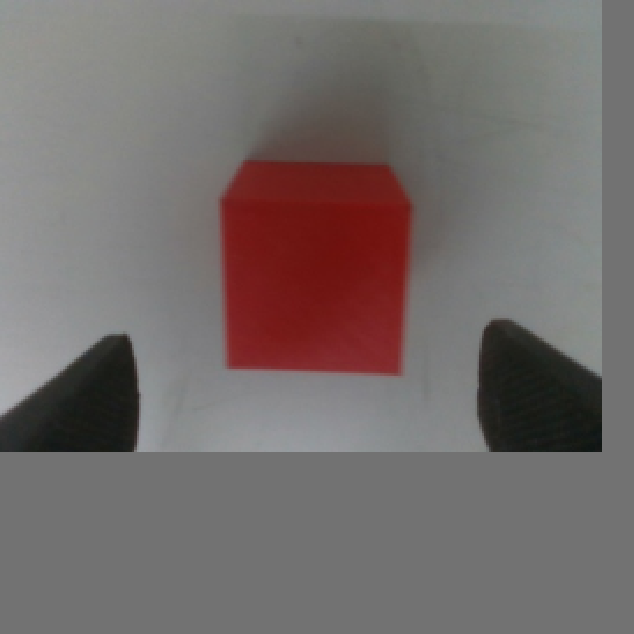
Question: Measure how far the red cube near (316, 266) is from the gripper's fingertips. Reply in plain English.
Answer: roughly 3.0 cm

